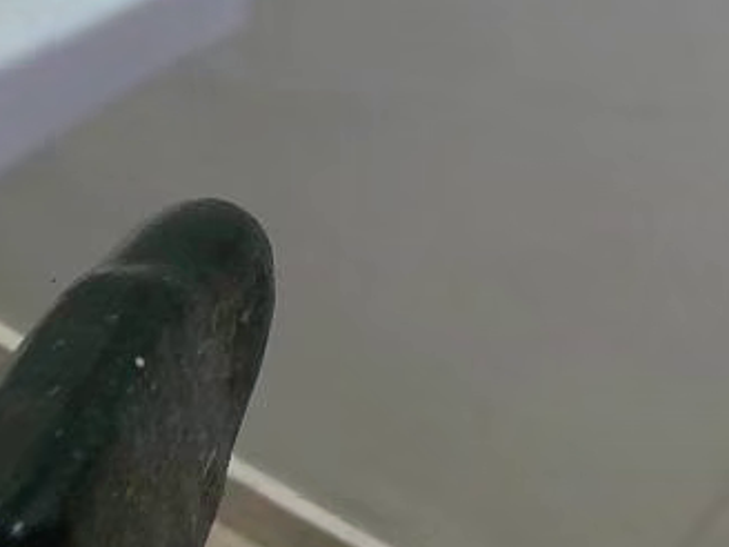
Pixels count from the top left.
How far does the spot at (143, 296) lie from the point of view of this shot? about 0.076 meters
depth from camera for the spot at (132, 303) about 0.075 meters
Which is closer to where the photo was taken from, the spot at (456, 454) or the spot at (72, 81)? the spot at (72, 81)
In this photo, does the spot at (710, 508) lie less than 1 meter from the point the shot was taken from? yes
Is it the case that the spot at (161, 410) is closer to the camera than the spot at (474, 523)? yes
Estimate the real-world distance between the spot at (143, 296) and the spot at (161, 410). about 0.010 meters
